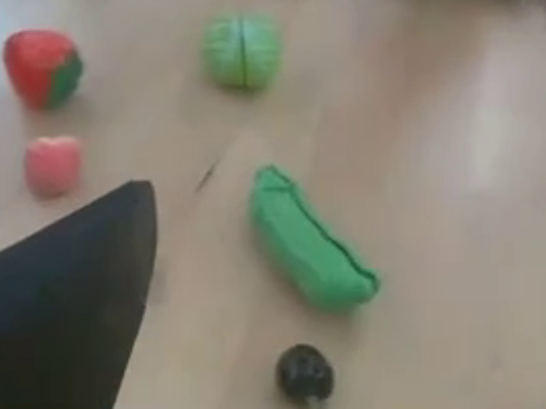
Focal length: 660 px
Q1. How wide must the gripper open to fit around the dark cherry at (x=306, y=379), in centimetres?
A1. 2.3 cm

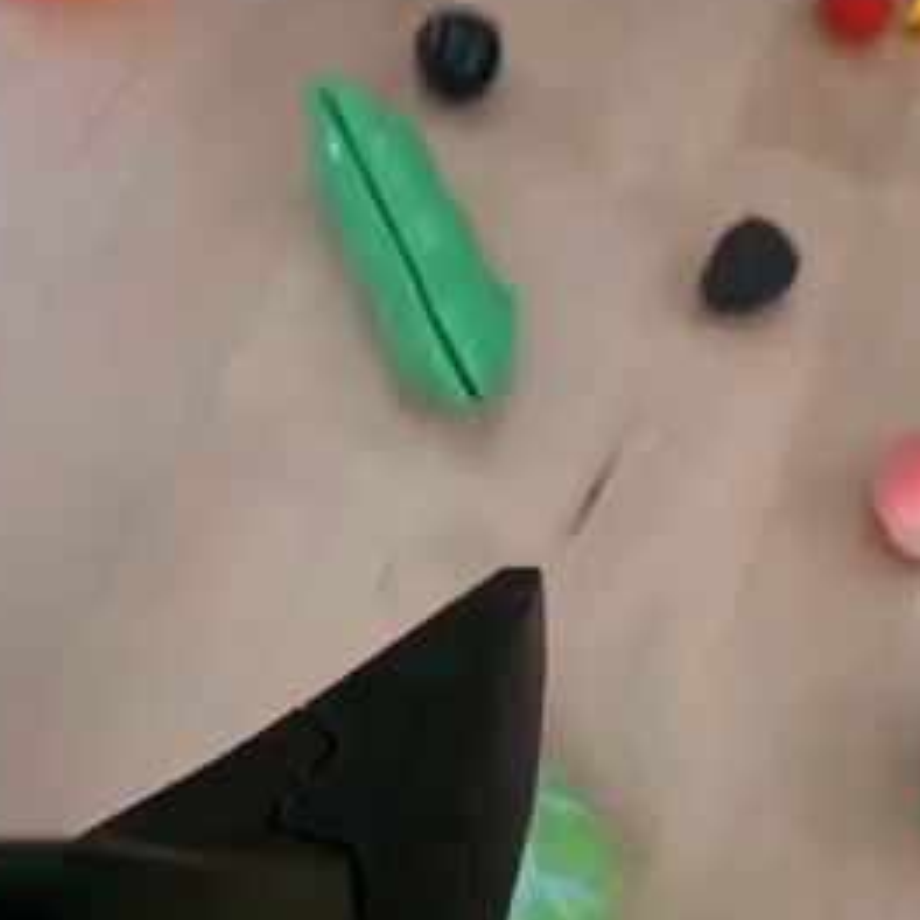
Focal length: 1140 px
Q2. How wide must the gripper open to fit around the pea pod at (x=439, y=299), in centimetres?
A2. 2.8 cm

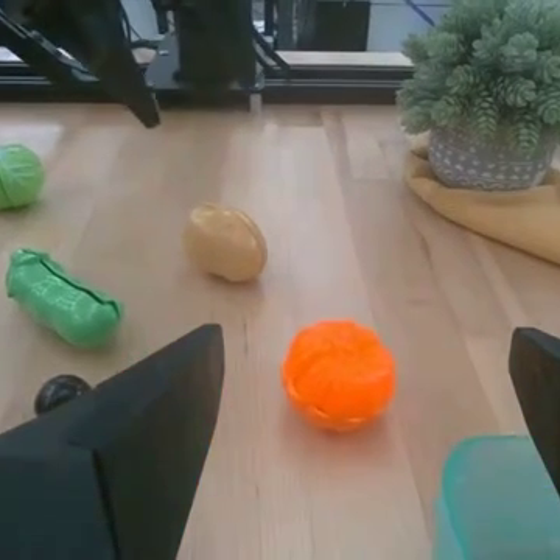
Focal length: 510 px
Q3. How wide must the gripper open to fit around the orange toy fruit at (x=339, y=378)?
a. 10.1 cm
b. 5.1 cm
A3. b. 5.1 cm

